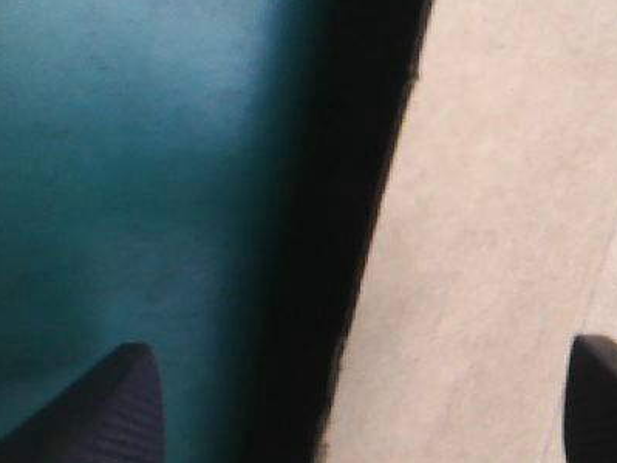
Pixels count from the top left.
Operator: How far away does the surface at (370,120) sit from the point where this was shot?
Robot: 15.8 cm
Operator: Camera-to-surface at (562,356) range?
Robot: 20.2 cm
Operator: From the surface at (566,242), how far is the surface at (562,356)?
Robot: 3.6 cm
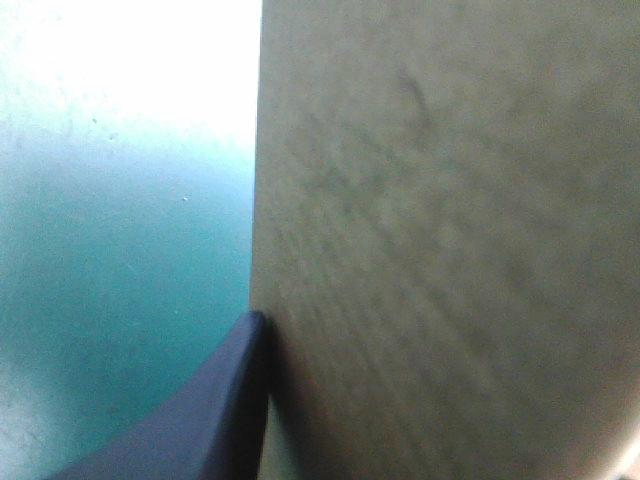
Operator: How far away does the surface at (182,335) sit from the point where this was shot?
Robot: 25.4 cm
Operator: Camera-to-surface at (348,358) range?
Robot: 7.1 cm
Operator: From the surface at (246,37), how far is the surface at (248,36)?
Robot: 0.2 cm
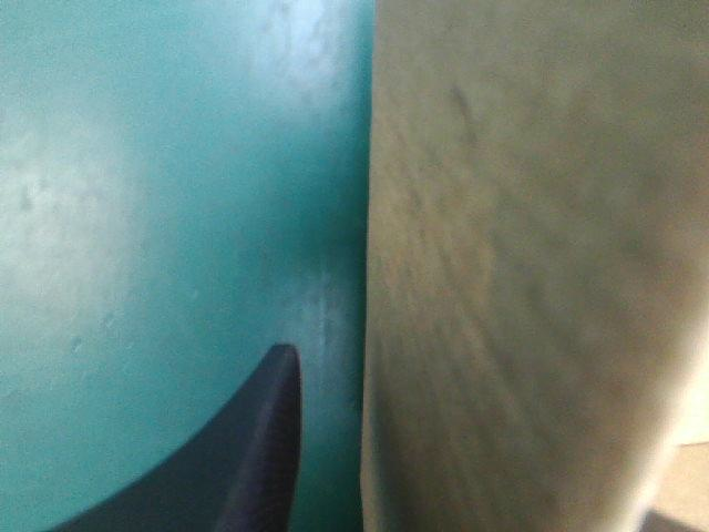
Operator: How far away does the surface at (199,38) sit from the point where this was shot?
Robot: 17.1 cm
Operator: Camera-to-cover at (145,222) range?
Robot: 18.1 cm
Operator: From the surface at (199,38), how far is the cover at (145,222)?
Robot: 6.1 cm
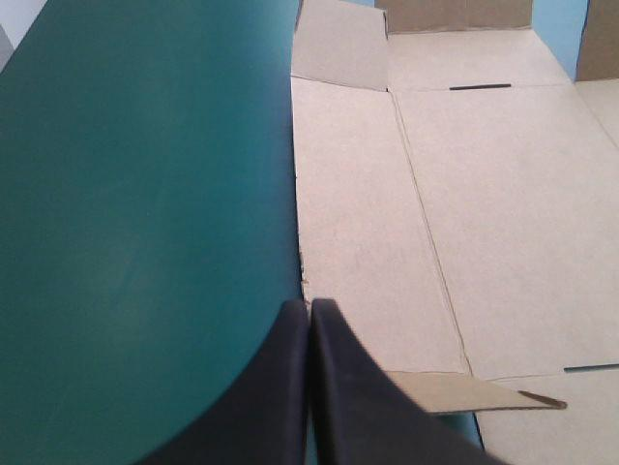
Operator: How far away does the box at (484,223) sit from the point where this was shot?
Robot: 36.6 cm
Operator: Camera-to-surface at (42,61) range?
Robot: 53.3 cm
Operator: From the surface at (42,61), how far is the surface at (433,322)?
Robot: 49.4 cm
